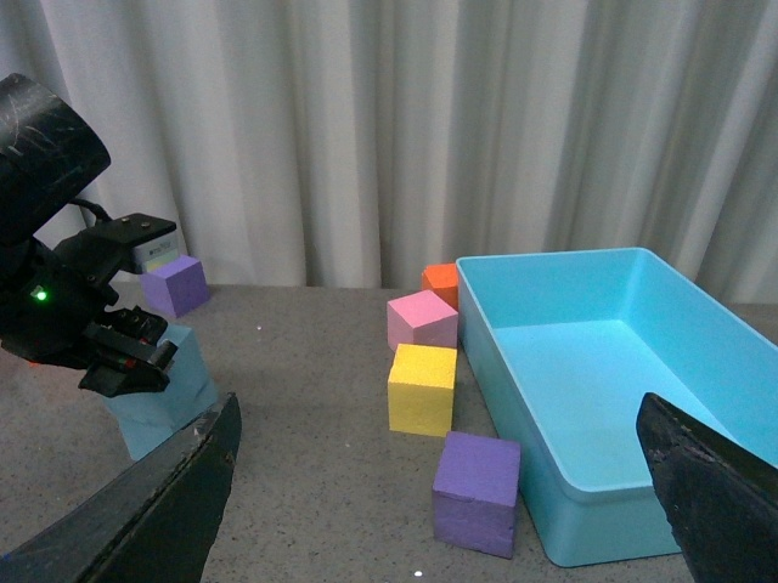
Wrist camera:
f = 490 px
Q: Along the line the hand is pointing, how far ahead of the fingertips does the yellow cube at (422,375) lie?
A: 26.4 cm.
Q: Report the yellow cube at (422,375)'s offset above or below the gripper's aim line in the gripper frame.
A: 20.8 cm down.
